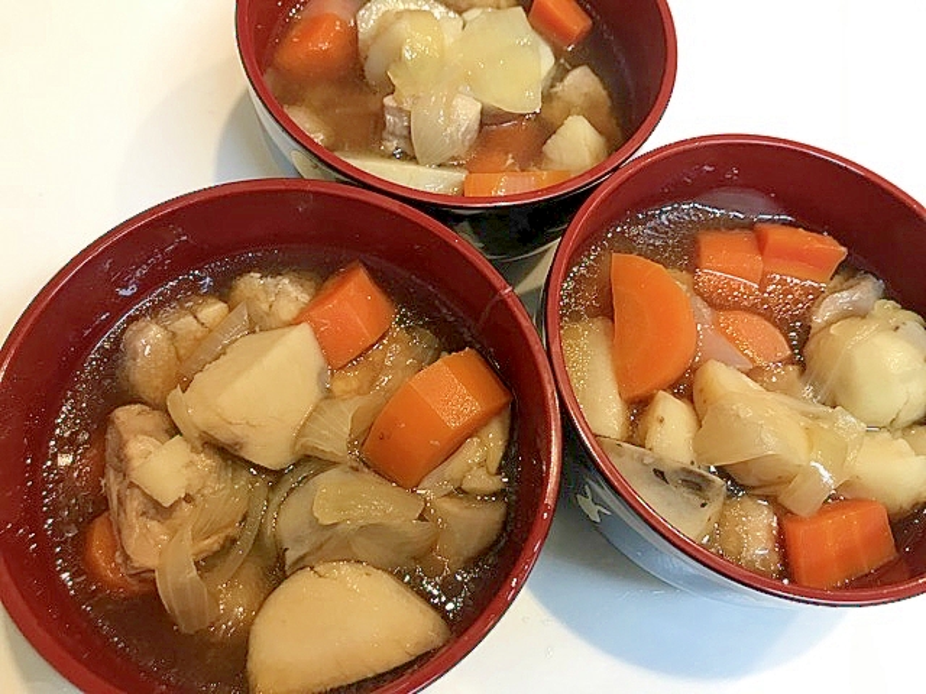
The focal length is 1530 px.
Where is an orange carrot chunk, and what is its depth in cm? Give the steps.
Position in the image: (433, 417)
Edges: (374, 469), (489, 366)
Size in the image = sqrt((489 - 374)^2 + (469 - 366)^2) = 154 px
Real size: about 3.3 cm
Distance = focal length * real size / size in the image = 1530 * 3.3 / 154 = 32.8 cm
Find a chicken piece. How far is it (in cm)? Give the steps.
Position in the image: (183, 474)
Edges: (109, 420), (219, 547)
Size in the image = sqrt((219 - 109)^2 + (547 - 420)^2) = 168 px
Real size: about 3.5 cm
Distance = focal length * real size / size in the image = 1530 * 3.5 / 168 = 31.9 cm
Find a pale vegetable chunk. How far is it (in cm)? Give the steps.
Position in the image: (261, 393)
Edges: (214, 440), (314, 336)
Size in the image = sqrt((314 - 214)^2 + (440 - 336)^2) = 144 px
Real size: about 3.0 cm
Distance = focal length * real size / size in the image = 1530 * 3.0 / 144 = 31.9 cm
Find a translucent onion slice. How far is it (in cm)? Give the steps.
Position in the image: (243, 537)
Edges: (217, 586), (266, 482)
Size in the image = sqrt((266 - 217)^2 + (586 - 482)^2) = 115 px
Real size: about 2.4 cm
Distance = focal length * real size / size in the image = 1530 * 2.4 / 115 = 31.9 cm
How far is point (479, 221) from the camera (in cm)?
35.0
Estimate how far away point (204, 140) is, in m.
0.40
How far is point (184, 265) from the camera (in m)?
0.35
